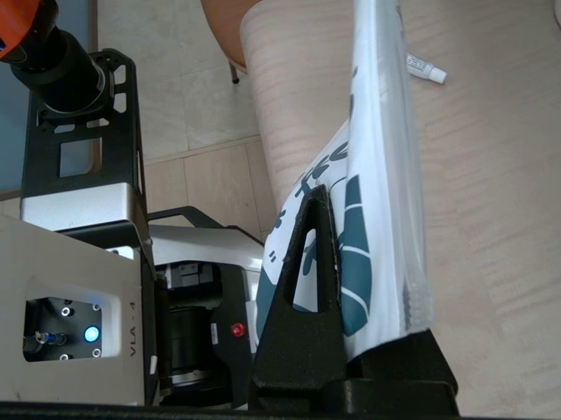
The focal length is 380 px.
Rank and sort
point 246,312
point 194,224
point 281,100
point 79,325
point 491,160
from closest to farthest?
point 491,160 → point 281,100 → point 79,325 → point 246,312 → point 194,224

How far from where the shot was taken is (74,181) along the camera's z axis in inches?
20.62

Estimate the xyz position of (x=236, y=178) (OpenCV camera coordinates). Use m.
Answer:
(-0.141, -0.107, 1.280)

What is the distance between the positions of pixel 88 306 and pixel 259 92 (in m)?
0.346

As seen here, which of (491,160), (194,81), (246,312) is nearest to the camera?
(491,160)

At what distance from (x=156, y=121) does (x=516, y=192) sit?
1377 mm

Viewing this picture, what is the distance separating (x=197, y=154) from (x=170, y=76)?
40.9 cm

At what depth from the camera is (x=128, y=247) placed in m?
0.487

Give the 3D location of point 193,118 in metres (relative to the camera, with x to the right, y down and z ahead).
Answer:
(-0.316, -0.342, 1.416)

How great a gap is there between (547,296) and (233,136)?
1.196 meters

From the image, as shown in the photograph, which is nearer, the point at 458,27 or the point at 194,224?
the point at 458,27

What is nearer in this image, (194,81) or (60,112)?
(60,112)

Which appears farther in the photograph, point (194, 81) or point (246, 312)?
point (194, 81)

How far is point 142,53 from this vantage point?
160.8 centimetres

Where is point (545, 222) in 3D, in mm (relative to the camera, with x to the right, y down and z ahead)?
(194, 9, 262)

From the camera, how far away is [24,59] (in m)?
0.458

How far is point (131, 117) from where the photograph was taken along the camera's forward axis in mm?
559

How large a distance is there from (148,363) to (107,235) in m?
0.171

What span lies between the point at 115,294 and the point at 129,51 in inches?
59.33

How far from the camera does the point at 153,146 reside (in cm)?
140.6

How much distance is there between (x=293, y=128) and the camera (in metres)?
0.321

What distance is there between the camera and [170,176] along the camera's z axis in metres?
1.339

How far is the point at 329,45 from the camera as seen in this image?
1.127 feet
